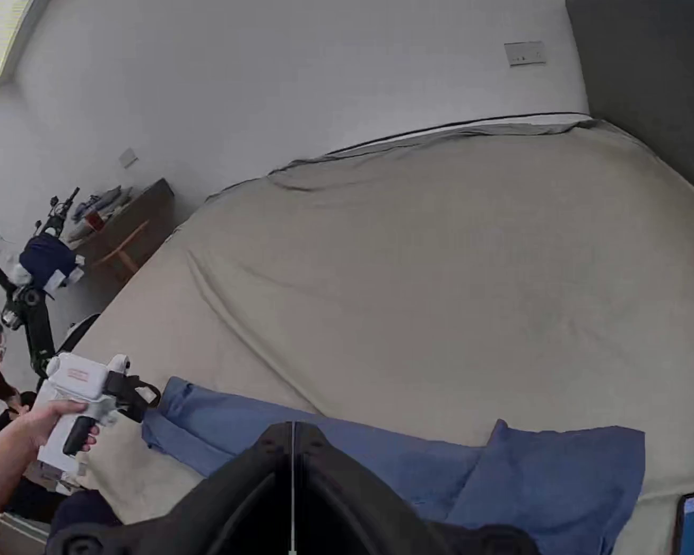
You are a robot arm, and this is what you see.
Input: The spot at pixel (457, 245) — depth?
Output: 21.4 inches.
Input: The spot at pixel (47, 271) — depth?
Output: 35.7 inches.
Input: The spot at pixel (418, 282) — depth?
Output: 19.7 inches.
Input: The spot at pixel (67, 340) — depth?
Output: 44.9 inches.
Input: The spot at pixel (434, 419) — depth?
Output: 12.5 inches.
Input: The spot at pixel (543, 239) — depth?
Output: 18.9 inches.
